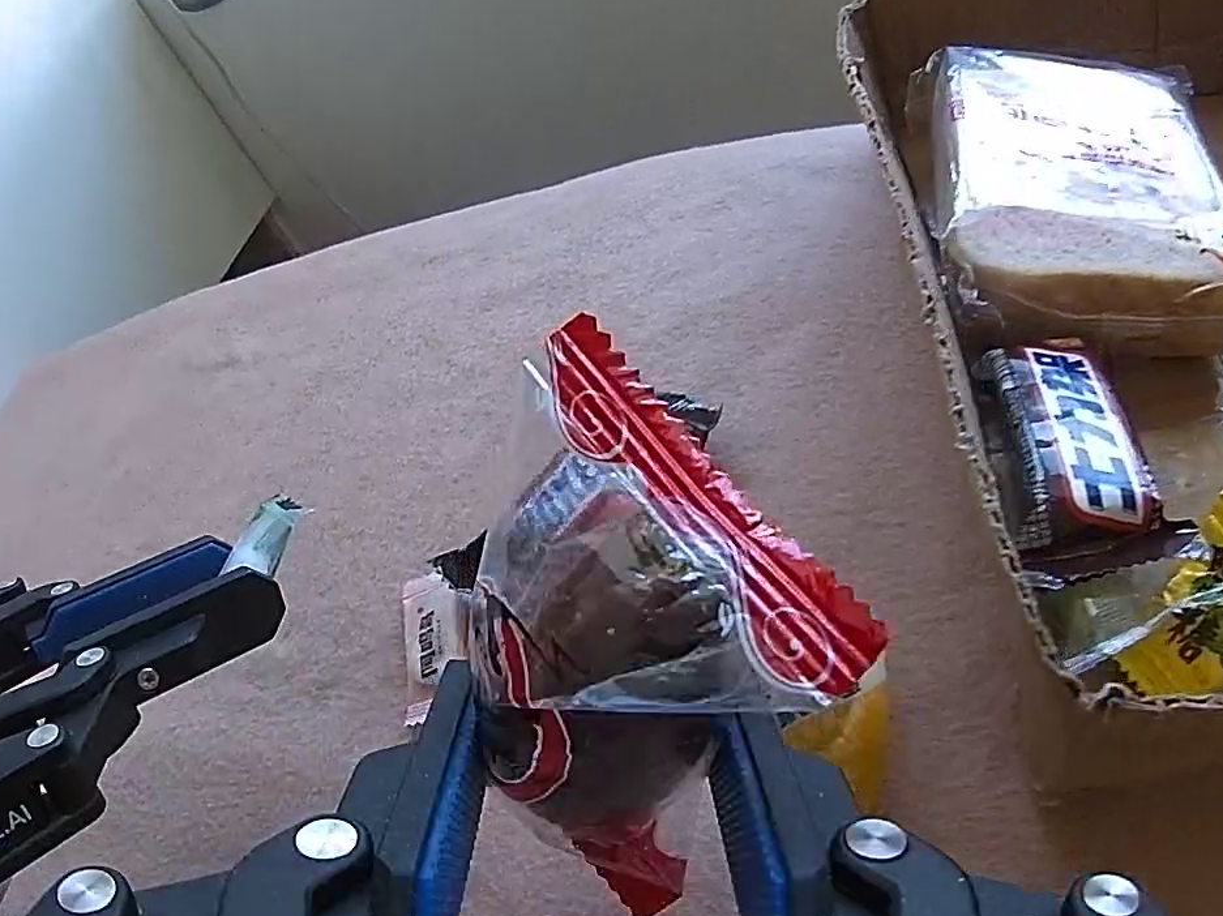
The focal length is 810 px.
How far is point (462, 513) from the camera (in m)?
0.247
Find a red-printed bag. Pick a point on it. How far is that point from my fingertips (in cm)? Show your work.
Where the fingertips would meet: at (595, 705), depth ≈ 12.9 cm
Red-printed bag: at (638, 604), depth ≈ 8.9 cm
Forward = object depth - fingertip depth = 8.9 - 12.9 = -4.0 cm
Right of the fingertips ≈ 0.4 cm
Down from the fingertips ≈ -2.3 cm
Distance = sqrt(forward^2 + right^2 + down^2) = sqrt((-4.0)^2 + 0.4^2 + (-2.3)^2) = 4.6 cm
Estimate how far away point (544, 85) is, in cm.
67.7
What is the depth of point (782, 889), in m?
0.072
